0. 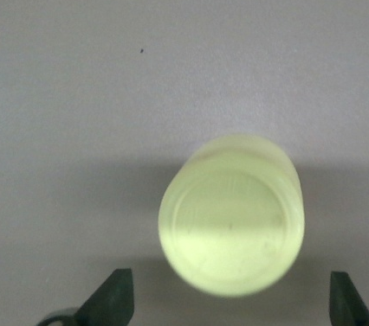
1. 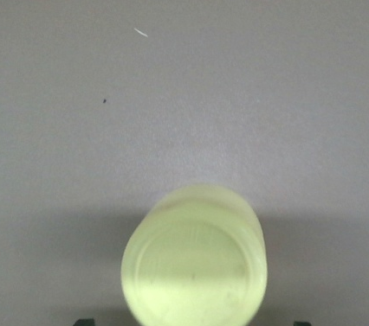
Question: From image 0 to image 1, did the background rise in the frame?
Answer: no

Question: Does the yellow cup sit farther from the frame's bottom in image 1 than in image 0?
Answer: no

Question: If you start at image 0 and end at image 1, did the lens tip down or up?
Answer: up

